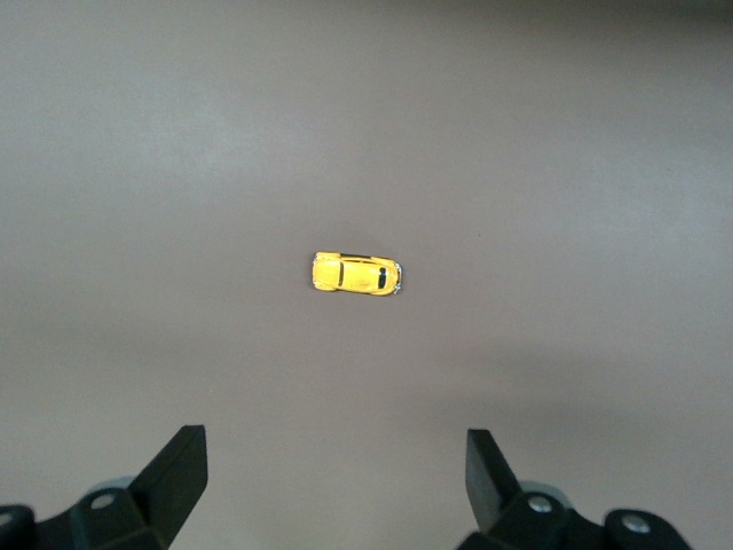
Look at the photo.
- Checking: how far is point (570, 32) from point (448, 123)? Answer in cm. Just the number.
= 17.8
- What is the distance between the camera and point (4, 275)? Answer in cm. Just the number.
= 57.8
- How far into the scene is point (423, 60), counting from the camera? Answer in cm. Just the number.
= 53.2
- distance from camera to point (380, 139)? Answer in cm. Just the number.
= 54.5
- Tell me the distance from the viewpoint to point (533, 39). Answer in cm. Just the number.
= 52.6
